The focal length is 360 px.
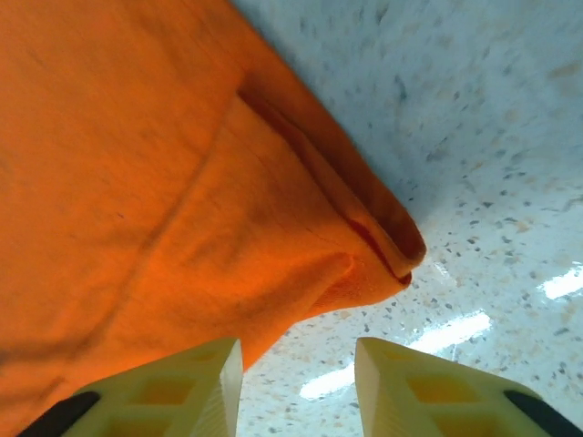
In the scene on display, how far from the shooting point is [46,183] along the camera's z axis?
0.614 feet

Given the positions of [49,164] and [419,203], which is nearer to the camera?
[419,203]

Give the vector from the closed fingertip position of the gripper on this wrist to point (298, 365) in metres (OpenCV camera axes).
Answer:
(0.001, 0.031, 0.069)

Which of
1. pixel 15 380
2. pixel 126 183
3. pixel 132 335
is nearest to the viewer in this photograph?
pixel 126 183

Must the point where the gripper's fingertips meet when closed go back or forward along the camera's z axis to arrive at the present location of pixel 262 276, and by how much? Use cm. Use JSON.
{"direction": "forward", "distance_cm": 5.8}

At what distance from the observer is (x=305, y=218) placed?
0.446ft

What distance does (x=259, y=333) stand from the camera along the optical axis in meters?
0.160

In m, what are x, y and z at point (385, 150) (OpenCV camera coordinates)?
(0.032, -0.025, 0.124)

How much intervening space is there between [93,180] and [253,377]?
12.5 cm

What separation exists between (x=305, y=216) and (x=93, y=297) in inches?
5.49

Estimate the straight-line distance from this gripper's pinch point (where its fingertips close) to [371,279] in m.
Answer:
0.048

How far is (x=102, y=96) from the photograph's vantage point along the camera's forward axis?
6.24 inches

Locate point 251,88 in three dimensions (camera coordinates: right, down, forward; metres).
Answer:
(-0.015, -0.050, 0.134)

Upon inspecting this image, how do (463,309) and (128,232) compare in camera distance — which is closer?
(463,309)

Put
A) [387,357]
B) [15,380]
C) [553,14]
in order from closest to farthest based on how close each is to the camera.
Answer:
[387,357], [553,14], [15,380]

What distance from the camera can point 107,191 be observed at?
0.565 feet

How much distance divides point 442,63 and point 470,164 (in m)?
0.033

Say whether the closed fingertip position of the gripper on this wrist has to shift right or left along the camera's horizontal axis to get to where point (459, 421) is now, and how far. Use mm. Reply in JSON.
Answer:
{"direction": "right", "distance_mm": 26}

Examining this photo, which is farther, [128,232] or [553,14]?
[128,232]

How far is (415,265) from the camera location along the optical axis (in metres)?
0.123

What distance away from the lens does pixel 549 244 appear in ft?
0.374

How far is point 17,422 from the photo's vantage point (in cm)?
26.1

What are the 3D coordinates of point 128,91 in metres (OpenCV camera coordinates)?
(-0.071, -0.057, 0.153)

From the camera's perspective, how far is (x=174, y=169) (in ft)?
0.514

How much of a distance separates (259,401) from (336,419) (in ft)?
0.130

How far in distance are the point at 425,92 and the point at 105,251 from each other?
16.8cm

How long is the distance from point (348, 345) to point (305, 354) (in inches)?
0.83
